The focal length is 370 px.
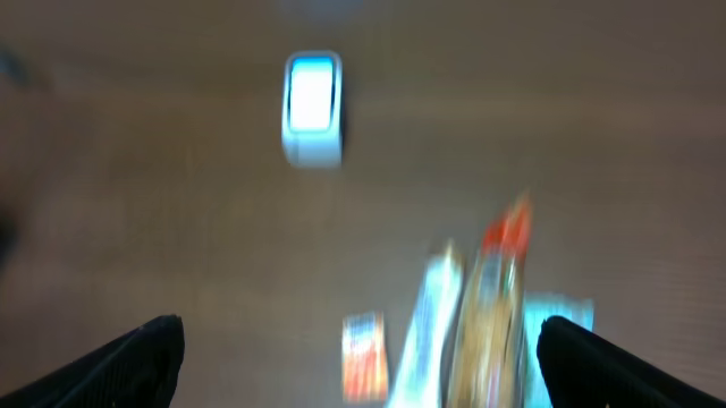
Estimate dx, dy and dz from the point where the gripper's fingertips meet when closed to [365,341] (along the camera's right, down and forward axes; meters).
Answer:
(0.008, 0.137, 0.358)

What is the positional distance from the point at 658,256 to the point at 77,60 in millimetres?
1068

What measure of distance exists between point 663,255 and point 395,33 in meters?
0.479

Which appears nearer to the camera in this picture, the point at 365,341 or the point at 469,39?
the point at 365,341

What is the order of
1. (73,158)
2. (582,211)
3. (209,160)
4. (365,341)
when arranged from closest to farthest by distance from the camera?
(365,341) → (582,211) → (209,160) → (73,158)

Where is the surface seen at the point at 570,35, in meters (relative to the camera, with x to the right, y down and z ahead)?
(0.320, -0.255, 0.556)

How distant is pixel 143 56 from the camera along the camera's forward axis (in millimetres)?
713

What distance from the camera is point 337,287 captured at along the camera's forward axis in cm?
49.4

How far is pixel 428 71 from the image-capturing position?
0.622 meters

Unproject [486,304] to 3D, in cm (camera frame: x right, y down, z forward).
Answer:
(14.2, 11.4, 41.2)

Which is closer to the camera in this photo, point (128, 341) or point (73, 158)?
point (128, 341)

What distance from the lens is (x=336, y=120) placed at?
549 millimetres

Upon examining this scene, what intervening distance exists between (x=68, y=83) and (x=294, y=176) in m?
0.605

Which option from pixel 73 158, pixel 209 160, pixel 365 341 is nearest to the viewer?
pixel 365 341

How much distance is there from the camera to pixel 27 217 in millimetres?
625

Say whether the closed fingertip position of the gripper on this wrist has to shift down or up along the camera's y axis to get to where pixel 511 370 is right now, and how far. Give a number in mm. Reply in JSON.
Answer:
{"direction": "down", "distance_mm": 139}

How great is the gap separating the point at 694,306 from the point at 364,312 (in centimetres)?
38.7

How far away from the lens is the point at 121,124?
0.707m

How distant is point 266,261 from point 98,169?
38.9 cm

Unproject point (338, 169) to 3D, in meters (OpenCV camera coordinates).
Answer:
(-0.034, -0.052, 0.586)

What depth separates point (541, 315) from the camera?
0.426 metres

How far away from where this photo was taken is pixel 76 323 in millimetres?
520

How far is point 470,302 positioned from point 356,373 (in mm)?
159

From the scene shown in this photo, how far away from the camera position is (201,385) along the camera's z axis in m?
0.458

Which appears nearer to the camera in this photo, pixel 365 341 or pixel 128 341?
pixel 128 341

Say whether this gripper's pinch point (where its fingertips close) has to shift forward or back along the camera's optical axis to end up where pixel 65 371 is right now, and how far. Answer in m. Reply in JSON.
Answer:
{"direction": "back", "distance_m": 0.031}

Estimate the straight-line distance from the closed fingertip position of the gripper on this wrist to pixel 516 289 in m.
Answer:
0.361
